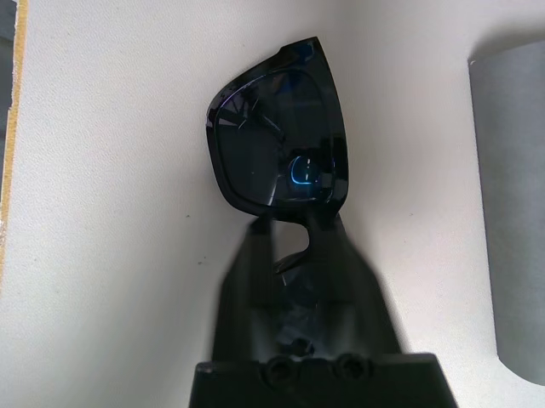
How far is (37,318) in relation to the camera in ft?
0.44

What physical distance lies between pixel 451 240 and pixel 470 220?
1.3 cm

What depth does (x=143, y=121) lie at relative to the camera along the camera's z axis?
13.4 cm

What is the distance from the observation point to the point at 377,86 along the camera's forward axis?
0.481 ft

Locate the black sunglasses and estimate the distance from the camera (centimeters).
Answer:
[278, 162], 12.4 centimeters

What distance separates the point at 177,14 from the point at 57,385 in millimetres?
160

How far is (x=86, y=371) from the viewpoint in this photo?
13.9 cm

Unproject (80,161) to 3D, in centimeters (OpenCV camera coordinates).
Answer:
(-7.4, -1.7, 13.1)

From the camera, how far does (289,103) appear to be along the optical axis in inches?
5.14

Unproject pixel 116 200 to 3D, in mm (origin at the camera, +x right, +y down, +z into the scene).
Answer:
(-62, -1, 135)

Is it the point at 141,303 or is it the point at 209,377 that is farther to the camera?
the point at 141,303

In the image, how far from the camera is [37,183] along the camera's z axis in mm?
130

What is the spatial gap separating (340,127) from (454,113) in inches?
2.58

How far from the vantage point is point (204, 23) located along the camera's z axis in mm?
134

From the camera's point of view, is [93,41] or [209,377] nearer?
[209,377]

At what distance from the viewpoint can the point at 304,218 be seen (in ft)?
0.41

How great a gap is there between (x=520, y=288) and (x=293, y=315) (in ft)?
0.38

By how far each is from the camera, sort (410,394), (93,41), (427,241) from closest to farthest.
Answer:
1. (410,394)
2. (93,41)
3. (427,241)
